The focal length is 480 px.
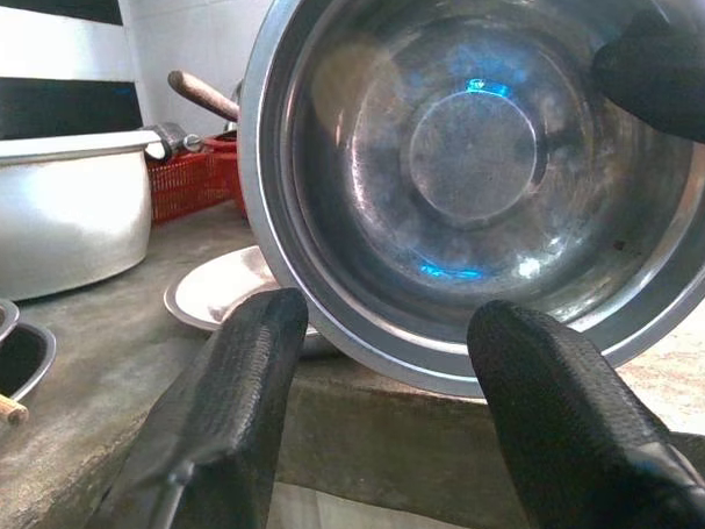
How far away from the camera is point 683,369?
0.715 feet

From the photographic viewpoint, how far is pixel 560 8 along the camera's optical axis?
155 millimetres

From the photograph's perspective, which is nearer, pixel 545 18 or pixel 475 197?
pixel 545 18

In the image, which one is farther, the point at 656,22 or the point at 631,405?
the point at 656,22

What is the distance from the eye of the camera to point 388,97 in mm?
178

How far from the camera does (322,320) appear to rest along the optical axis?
157mm

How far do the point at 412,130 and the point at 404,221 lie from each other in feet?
0.12

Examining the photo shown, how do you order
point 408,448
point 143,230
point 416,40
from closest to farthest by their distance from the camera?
1. point 416,40
2. point 408,448
3. point 143,230

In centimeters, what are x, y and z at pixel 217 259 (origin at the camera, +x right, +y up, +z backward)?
(-10.2, 0.3, -35.6)

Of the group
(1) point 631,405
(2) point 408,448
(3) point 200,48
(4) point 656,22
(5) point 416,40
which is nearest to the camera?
(1) point 631,405

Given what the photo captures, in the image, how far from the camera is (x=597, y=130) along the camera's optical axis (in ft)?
0.56

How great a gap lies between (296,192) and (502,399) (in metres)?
0.11

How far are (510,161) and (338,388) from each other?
13.4 cm

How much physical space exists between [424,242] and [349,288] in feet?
0.13

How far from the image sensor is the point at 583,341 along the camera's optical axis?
7.4cm

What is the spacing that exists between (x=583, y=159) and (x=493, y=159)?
0.108 ft

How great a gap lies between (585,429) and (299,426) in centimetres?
21.4

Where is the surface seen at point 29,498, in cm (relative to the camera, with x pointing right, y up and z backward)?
(-12.2, -8.8, -17.8)

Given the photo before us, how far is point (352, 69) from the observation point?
166mm

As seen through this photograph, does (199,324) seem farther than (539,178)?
Yes

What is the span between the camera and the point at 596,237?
0.569 feet

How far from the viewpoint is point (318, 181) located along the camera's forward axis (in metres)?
0.17

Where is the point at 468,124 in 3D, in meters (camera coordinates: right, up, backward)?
(0.045, 0.054, -0.181)
